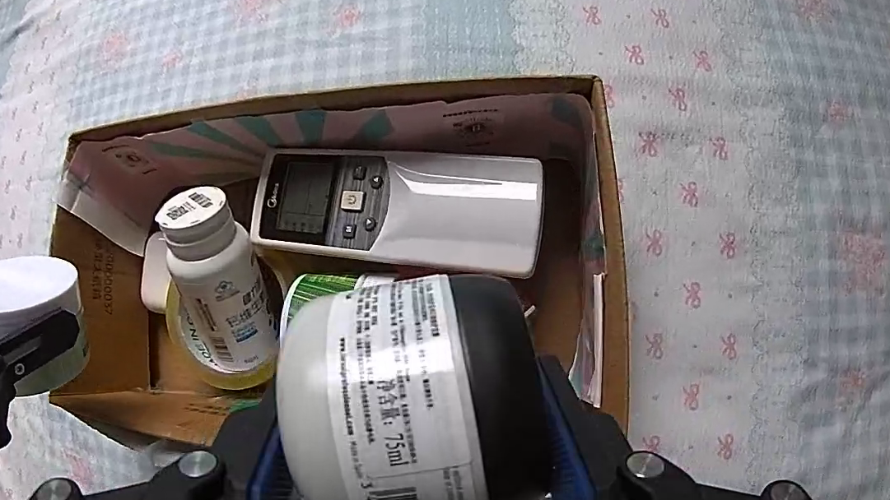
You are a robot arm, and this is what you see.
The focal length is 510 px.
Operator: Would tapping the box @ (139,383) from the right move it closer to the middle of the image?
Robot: No
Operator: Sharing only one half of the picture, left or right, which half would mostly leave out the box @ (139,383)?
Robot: Right
